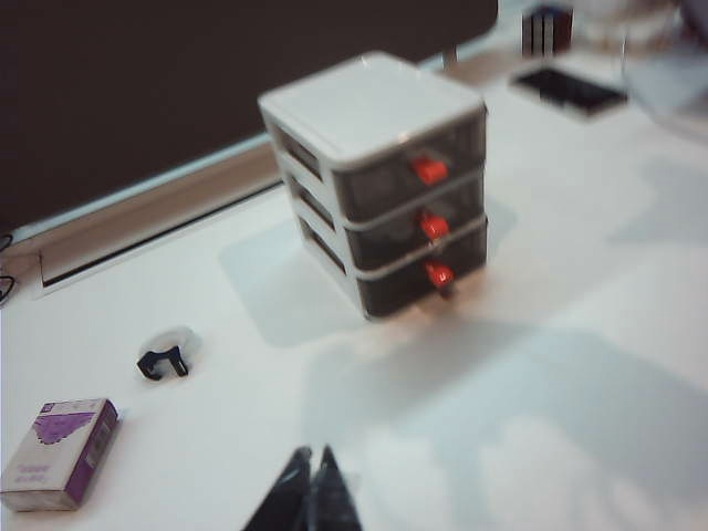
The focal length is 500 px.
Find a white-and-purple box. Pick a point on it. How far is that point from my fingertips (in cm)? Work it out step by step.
Where the fingertips would meet: pixel (314, 468), depth ≈ 9.5 cm
White-and-purple box: pixel (48, 475), depth ≈ 33.9 cm
Ahead = object depth - fingertip depth = 33.9 - 9.5 = 24.4 cm
Right of the fingertips ≈ -20.3 cm
Down from the fingertips ≈ 10.3 cm
Distance = √(ahead² + right² + down²) = √(24.4² + (-20.3)² + 10.3²) = 33.4 cm
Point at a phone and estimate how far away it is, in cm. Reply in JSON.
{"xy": [556, 87], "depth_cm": 68.1}
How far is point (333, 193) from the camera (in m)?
0.366
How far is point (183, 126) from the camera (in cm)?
68.3
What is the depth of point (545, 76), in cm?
71.5
